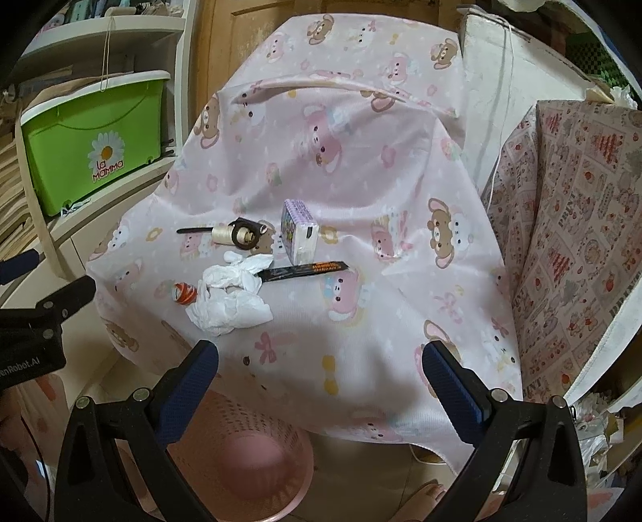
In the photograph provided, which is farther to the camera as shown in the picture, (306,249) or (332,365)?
(306,249)

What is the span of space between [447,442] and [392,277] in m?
0.192

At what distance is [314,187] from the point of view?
0.306 metres

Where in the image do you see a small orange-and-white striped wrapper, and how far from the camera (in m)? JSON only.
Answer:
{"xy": [184, 294], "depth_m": 0.215}

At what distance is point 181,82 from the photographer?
447 millimetres

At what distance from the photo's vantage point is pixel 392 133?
0.803 feet

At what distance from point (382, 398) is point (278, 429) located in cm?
37.4

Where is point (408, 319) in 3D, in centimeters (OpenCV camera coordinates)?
(8.6, 4.8, 22.9)

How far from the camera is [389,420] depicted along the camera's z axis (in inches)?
6.41

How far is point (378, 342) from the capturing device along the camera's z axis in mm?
209

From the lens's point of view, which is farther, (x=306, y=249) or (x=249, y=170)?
(x=249, y=170)

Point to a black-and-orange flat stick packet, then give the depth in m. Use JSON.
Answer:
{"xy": [309, 270], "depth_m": 0.272}

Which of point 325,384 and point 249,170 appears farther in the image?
point 249,170

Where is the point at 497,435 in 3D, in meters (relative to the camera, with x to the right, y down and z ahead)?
(0.049, 0.046, 0.043)

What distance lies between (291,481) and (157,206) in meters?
0.591

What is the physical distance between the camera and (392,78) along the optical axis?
0.342 meters

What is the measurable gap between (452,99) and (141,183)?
71.6 centimetres

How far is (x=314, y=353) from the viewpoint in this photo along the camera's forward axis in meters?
0.198

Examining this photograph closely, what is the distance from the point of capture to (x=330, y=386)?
176 mm
